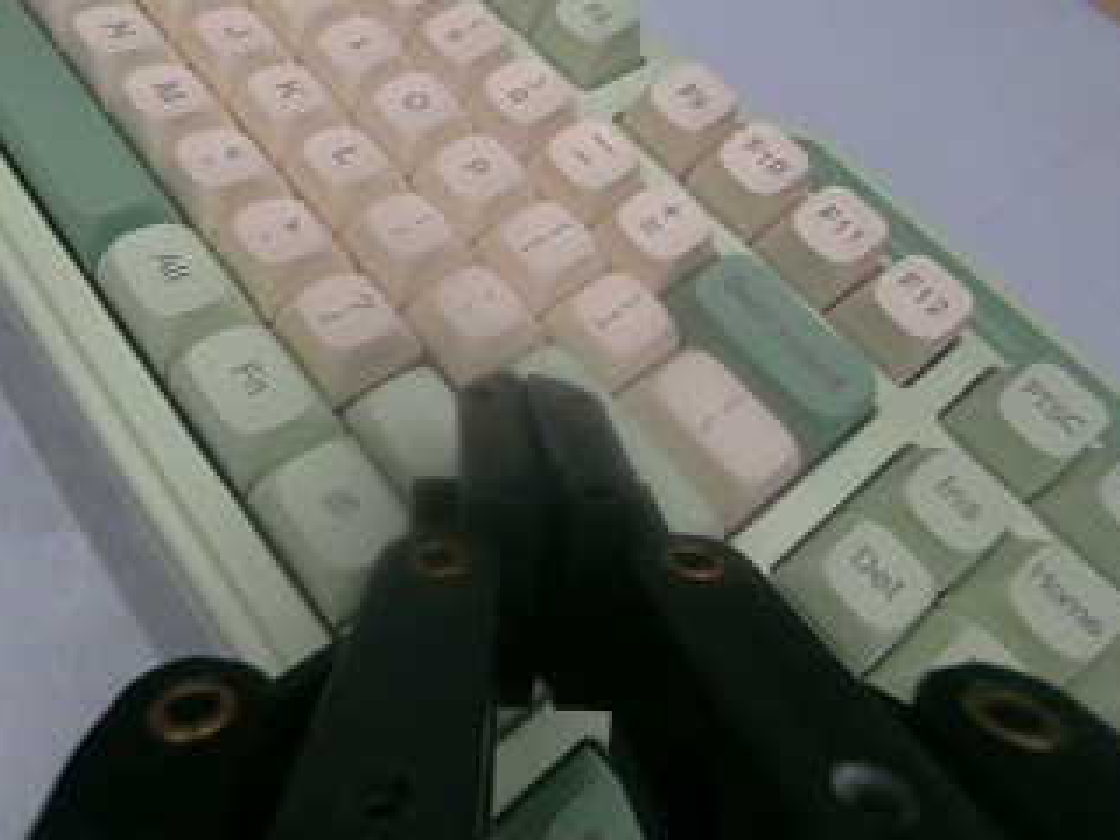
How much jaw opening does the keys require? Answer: ~1.7 centimeters.
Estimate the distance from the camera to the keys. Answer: ~13.0 centimeters.
